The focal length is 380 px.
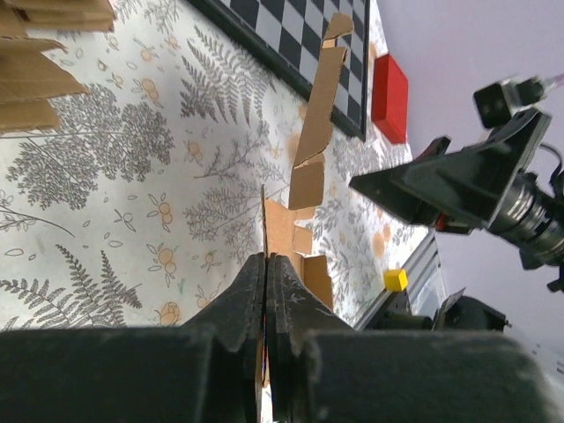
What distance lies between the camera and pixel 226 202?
1.126 feet

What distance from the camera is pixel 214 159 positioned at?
0.34m

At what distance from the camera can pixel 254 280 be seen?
0.358ft

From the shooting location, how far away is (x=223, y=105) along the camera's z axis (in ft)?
1.16

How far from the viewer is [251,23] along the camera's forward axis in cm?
36.7

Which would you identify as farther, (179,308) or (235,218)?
(235,218)

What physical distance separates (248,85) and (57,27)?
0.18 m

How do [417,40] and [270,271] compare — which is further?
[417,40]

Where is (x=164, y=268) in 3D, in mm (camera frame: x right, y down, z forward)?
(-89, 43, 284)

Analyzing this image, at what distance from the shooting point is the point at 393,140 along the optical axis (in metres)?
0.65

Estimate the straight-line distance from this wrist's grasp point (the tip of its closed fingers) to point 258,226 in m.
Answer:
0.23

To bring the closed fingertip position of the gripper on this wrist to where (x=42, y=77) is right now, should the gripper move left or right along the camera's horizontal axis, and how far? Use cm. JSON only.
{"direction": "left", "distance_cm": 11.8}

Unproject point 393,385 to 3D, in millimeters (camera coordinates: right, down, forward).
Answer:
(9, 14, 31)

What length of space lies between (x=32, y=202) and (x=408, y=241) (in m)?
0.59

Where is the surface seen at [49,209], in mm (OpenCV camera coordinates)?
(-141, -1, 227)

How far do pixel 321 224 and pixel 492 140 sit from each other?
0.706 ft

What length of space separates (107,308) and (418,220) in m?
0.29

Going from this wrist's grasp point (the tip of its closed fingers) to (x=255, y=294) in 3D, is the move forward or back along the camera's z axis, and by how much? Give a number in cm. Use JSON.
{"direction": "back", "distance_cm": 5.1}

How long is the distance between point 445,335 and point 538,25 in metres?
0.72

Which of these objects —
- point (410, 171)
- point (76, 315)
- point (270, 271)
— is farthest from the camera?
point (410, 171)

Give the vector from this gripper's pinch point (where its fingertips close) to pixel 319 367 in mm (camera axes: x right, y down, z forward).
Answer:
(7, -7, -117)

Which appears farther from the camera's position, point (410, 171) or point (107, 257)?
point (410, 171)

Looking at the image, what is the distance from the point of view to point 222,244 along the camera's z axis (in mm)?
332

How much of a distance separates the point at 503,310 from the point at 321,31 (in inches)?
25.00

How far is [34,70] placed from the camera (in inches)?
7.58

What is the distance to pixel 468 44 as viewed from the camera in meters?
0.64

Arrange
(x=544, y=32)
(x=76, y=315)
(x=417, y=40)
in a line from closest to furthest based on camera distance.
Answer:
(x=76, y=315) → (x=544, y=32) → (x=417, y=40)
